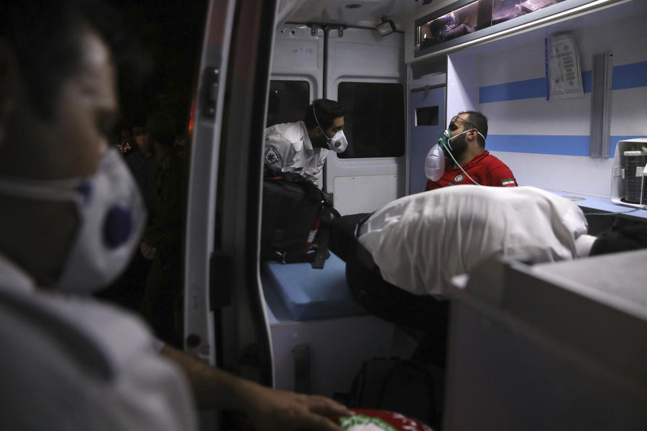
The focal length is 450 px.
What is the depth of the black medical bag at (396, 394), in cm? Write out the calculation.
Opposite edges: (354, 377), (443, 402)
Actual span ≈ 33.6 cm
Span in pixels = sqrt((443 - 354)^2 + (402 - 377)^2) = 92 px
Distance = focal length * actual span / span in pixels = 450 * 33.6 / 92 = 164.3 cm
